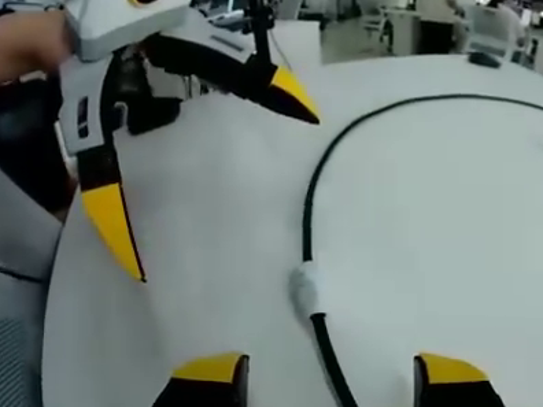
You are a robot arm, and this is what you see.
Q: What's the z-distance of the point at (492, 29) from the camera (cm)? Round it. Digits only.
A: 170
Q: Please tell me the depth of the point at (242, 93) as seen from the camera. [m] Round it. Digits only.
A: 0.20
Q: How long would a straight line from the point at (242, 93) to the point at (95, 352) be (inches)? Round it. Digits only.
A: 8
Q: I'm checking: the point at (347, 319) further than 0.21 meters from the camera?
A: no
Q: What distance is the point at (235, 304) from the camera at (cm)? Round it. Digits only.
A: 17
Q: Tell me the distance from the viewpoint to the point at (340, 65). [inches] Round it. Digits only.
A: 23
